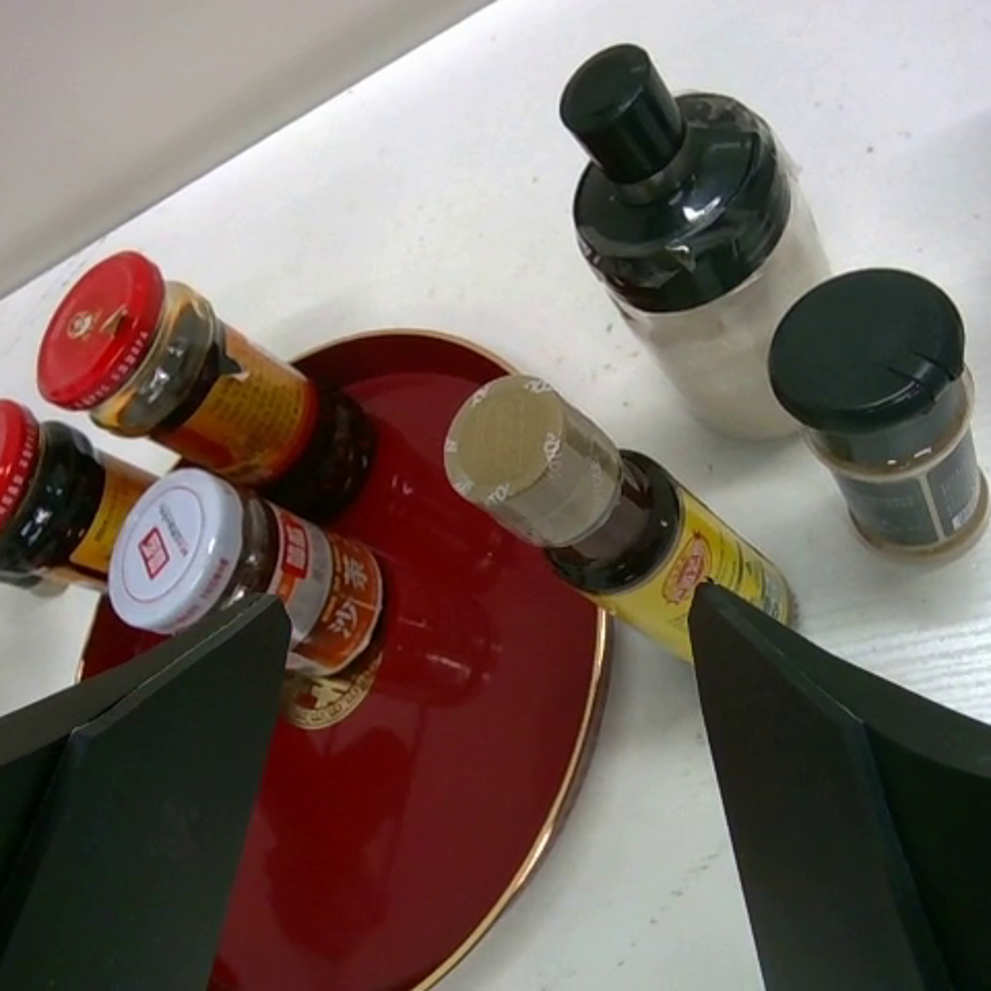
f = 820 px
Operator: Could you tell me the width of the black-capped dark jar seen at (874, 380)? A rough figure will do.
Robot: 4 cm
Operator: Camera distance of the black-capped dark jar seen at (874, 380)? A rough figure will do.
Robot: 17 cm
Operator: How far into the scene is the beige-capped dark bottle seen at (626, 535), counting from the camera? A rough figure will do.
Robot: 18 cm
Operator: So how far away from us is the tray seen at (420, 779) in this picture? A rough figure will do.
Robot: 32 cm
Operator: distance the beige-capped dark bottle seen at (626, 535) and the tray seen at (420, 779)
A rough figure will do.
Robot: 18 cm
